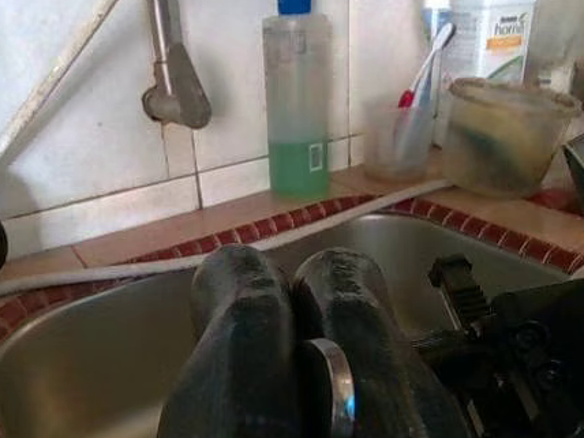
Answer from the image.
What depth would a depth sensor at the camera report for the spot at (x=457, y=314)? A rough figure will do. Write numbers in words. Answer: Six inches
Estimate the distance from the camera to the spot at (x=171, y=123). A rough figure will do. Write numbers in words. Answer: Twenty inches
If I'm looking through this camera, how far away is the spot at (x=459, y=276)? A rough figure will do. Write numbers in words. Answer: Seven inches
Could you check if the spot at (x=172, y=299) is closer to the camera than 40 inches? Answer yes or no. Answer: Yes
